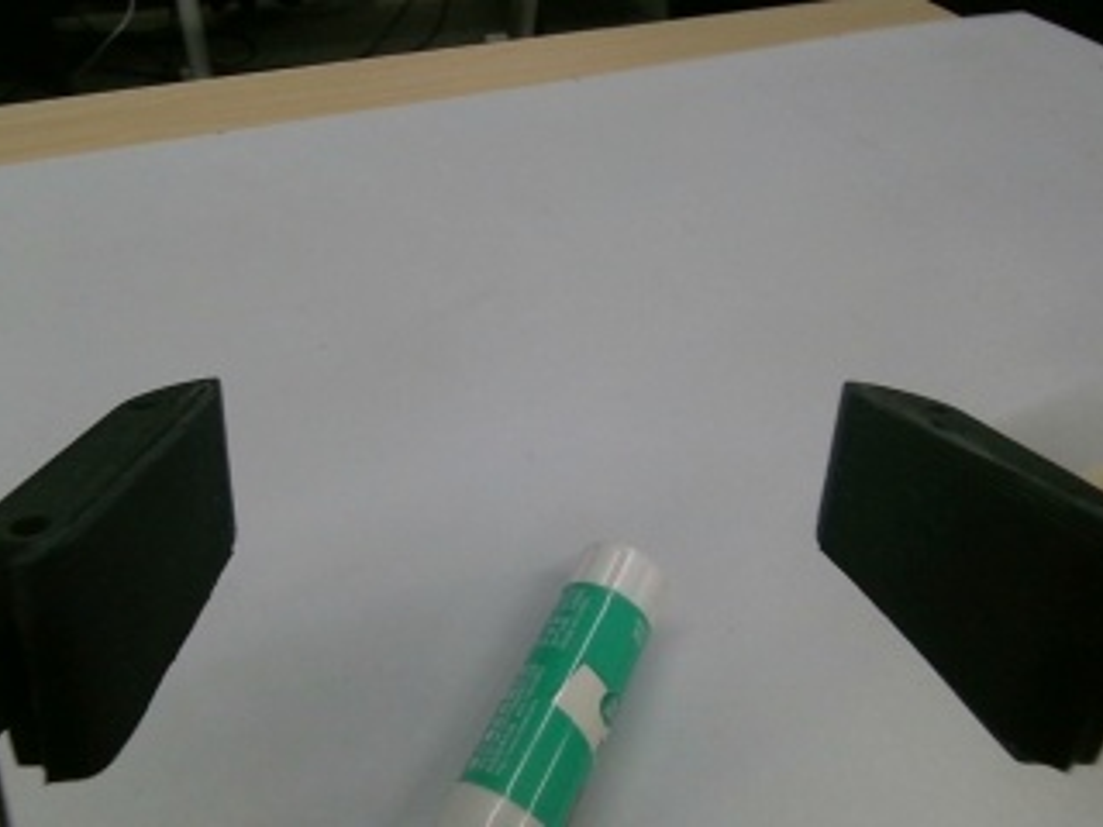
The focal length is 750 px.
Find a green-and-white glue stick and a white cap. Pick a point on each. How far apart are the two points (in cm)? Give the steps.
Green-and-white glue stick: at (532, 759), depth ≈ 16.2 cm
White cap: at (618, 566), depth ≈ 19.5 cm
Gap in the image plane ≈ 4.3 cm
Depth gap = 19.5 − 16.2 = 3.3 cm
Total distance = √(gap in the image plane² + depth gap²) = √(4.3² + 3.3²) = 5.4 cm
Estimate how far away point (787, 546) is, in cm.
23.2
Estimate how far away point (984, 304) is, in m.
0.321
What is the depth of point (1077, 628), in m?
0.069
